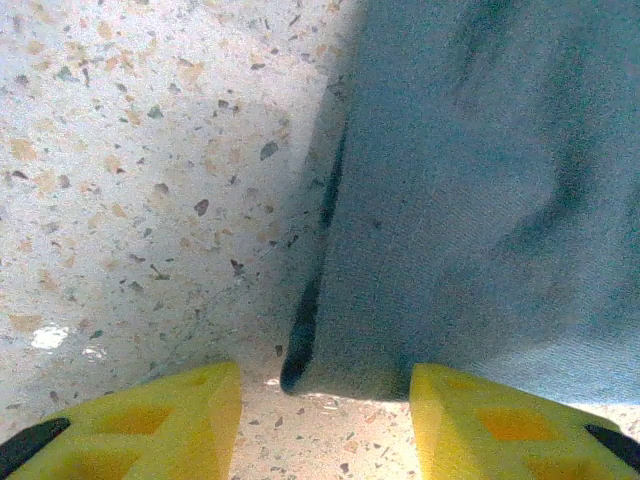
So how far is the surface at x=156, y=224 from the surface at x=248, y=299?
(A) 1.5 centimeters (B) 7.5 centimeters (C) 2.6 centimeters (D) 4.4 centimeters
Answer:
C
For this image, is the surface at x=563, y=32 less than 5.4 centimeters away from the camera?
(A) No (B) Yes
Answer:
A
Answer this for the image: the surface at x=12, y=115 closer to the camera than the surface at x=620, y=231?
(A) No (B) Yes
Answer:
B
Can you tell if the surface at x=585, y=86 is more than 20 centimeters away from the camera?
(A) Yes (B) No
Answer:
B
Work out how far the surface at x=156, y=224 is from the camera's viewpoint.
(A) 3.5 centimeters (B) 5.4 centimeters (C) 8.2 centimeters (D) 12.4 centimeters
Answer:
C
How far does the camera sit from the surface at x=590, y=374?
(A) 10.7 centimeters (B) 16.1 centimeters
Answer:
A
